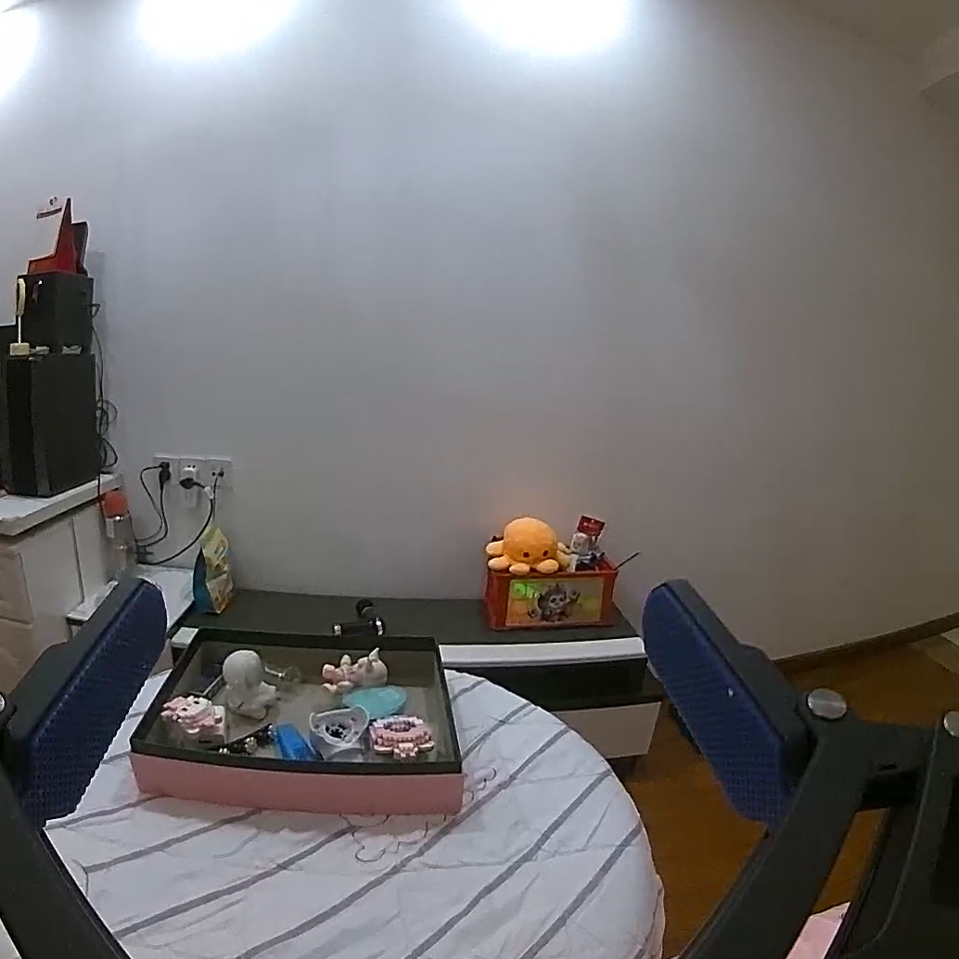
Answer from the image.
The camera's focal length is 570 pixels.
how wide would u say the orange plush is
7.8 in

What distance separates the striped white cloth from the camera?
11.7 in

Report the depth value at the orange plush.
54.1 in

